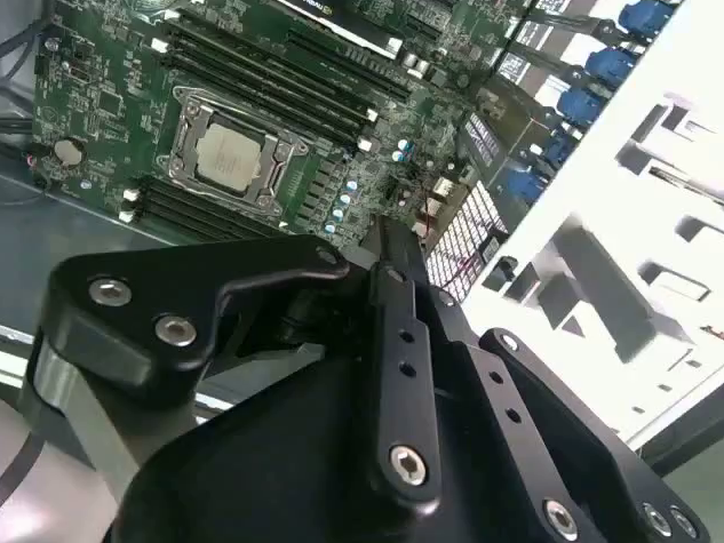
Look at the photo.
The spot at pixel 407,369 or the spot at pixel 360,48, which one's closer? the spot at pixel 407,369
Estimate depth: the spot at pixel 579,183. 18.9 centimetres
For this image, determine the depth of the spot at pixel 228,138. 32.8 centimetres
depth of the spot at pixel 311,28 29.5 centimetres
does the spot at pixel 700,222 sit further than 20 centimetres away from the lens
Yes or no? yes
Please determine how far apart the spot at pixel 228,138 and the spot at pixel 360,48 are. 11.4 centimetres
